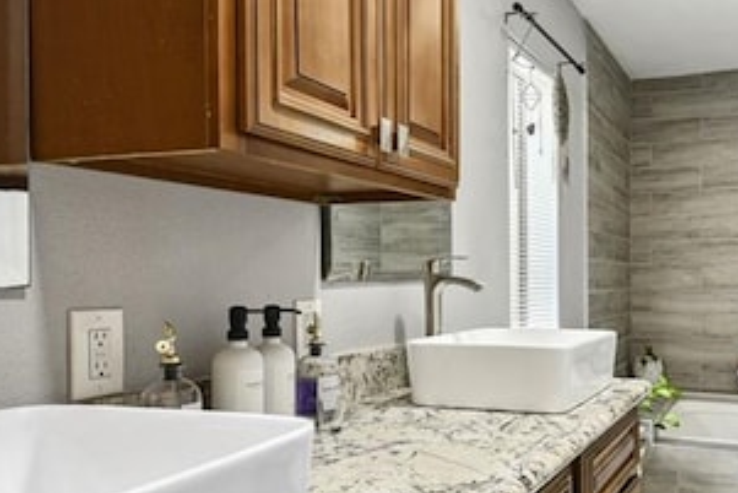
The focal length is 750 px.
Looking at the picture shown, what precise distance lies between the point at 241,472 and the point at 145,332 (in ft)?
2.22

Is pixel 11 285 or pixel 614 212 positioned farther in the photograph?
pixel 614 212

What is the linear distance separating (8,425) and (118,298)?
30 centimetres

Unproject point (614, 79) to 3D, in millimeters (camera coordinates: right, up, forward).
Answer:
(1423, 968, 4194)

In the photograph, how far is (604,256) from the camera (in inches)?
154

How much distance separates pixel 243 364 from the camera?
48.2 inches

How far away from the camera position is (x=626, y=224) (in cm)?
451

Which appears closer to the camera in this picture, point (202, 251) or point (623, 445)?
point (202, 251)

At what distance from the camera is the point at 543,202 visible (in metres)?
2.97

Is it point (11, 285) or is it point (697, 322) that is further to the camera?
point (697, 322)

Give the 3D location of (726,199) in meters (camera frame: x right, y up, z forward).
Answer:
(2.20, 0.29, 4.31)

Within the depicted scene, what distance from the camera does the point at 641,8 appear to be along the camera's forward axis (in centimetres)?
339

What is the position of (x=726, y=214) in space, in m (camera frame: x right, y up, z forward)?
(2.19, 0.20, 4.30)

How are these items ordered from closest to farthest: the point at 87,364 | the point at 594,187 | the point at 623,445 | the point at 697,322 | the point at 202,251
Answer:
1. the point at 87,364
2. the point at 202,251
3. the point at 623,445
4. the point at 594,187
5. the point at 697,322

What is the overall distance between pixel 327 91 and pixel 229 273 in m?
0.43

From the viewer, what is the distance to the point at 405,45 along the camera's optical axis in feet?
4.43

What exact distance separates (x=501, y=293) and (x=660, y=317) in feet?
7.89

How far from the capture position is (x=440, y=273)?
79.6 inches

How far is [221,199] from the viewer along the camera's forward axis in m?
1.39

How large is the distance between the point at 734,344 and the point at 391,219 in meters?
3.25

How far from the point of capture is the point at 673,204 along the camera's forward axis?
177 inches

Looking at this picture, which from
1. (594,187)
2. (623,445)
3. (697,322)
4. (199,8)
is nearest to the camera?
(199,8)

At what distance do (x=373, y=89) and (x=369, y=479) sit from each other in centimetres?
61
